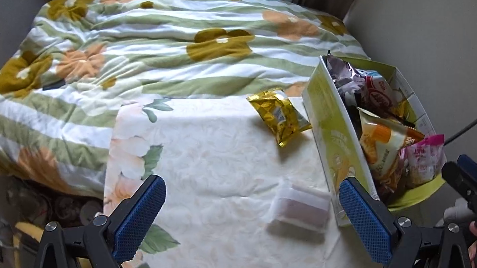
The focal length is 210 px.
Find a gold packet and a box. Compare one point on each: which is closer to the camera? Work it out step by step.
Gold packet: at (274, 108), depth: about 39.8 cm
Box: at (336, 138), depth: about 33.8 cm
Compare the depths: 33.8 < 39.8
Closer to the camera: box
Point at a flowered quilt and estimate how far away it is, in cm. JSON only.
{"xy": [101, 48], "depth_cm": 69.6}
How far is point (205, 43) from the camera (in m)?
0.799
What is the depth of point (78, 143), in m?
0.474
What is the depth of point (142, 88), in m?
0.633
